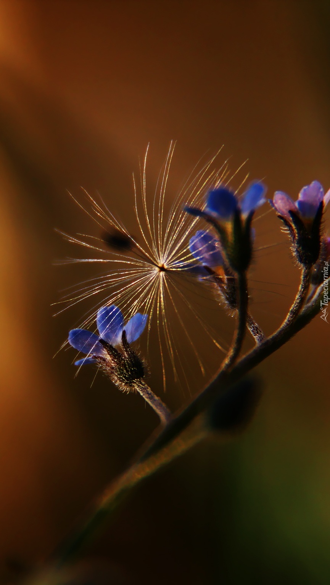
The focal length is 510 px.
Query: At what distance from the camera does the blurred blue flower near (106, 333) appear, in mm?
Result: Around 43 mm.
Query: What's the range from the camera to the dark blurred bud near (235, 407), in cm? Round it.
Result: It's roughly 3 cm from the lens.
